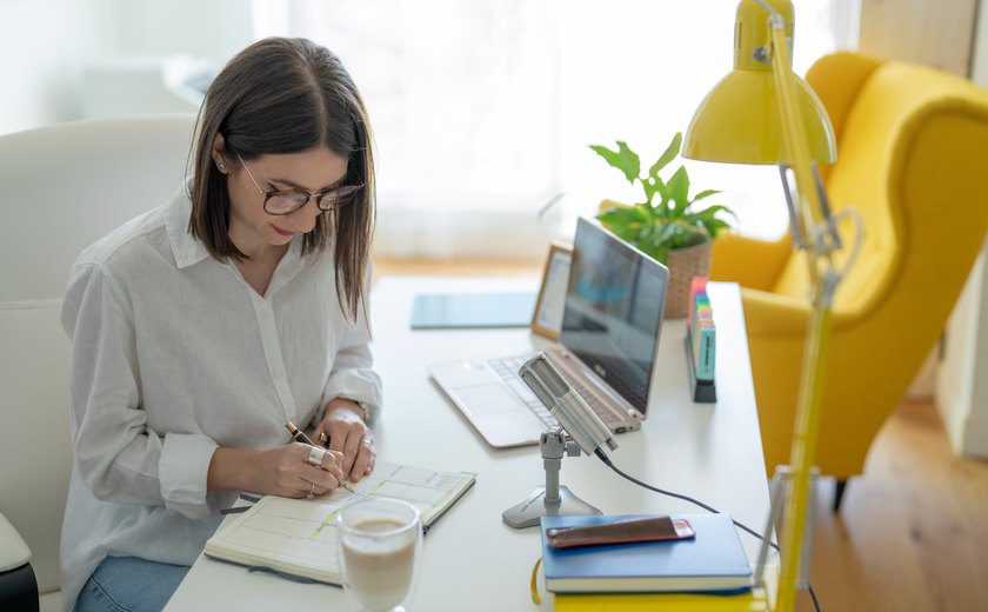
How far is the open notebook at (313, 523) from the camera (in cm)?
122.1
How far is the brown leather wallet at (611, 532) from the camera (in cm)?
112.8
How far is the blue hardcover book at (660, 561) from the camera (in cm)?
107.9
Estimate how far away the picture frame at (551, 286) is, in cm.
192.1
